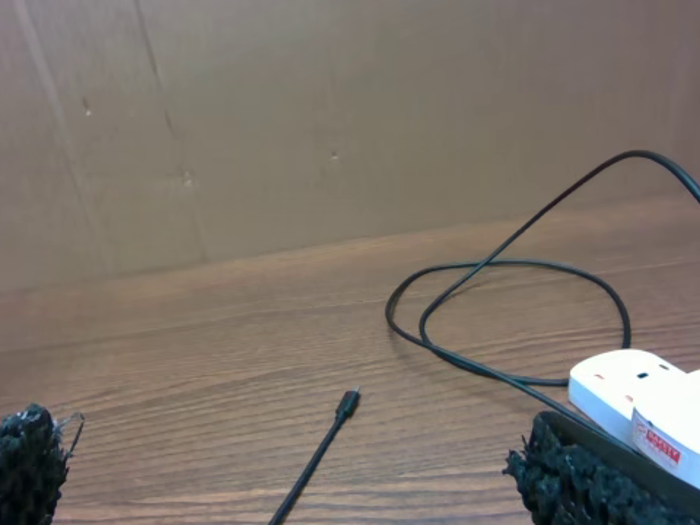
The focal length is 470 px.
Q1. What forward distance along the approach axis separates the fingertips from the white adapter near 665,409?
A1. Approx. 0.12 metres

Q2. Which way is the white adapter near 665,409 from the gripper, left or right?
A2. Right

